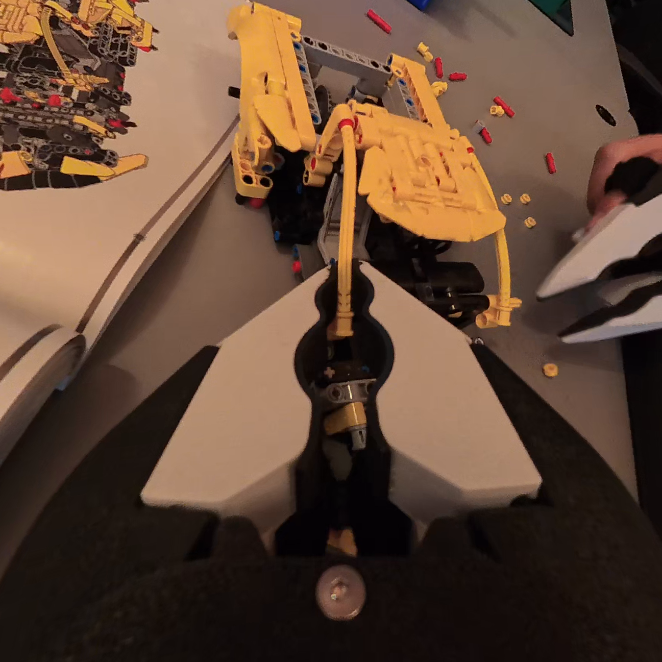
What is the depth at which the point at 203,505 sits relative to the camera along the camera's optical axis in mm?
66

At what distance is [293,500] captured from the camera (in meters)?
0.073

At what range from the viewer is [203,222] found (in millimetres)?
184

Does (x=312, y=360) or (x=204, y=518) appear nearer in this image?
(x=204, y=518)

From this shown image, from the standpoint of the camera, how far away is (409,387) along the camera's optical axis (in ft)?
0.277

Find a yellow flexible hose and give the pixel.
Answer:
(346, 230)

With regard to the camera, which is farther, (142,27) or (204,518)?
(142,27)

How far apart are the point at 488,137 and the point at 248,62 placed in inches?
8.83

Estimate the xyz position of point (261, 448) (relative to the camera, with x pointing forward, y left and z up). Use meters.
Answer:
(0.074, 0.012, -0.020)

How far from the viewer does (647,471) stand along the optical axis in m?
0.232

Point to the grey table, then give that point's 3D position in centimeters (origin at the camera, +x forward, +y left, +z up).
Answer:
(200, 294), at (17.1, 5.2, 1.6)

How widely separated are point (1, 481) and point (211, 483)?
0.310ft

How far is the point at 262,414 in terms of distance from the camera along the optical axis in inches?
3.15

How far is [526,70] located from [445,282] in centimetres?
41.1

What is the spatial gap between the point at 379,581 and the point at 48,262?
13.5cm

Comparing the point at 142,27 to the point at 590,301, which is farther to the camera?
the point at 590,301

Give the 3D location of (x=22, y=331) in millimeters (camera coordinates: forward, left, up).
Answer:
(108, 77, 1)

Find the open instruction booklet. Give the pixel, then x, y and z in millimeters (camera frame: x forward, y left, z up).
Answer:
(20, 220), at (134, 98, 36)

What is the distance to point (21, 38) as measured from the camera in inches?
7.01

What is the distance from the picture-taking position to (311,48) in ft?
0.642
